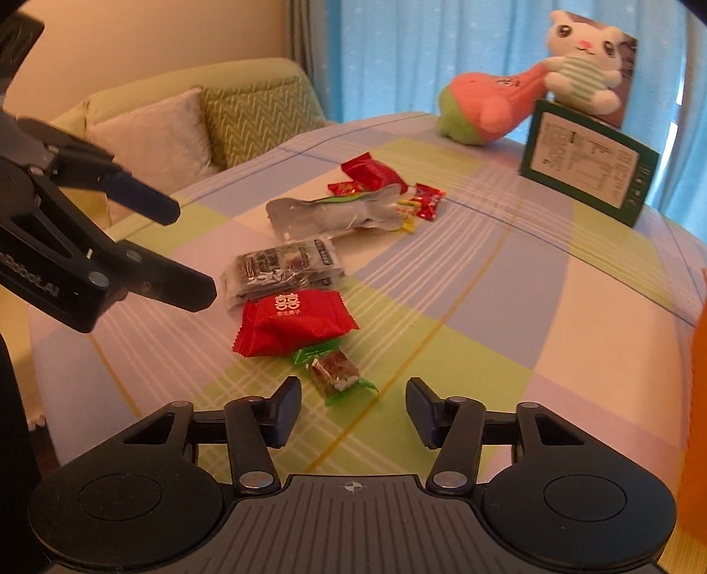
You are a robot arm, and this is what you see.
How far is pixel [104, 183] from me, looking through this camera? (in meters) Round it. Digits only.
0.14
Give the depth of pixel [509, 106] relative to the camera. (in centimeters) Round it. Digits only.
43
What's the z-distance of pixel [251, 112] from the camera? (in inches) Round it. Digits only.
38
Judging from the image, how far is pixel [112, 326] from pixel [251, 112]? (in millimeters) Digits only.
1036
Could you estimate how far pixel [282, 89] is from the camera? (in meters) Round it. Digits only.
1.02
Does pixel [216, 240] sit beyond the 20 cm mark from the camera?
Yes.
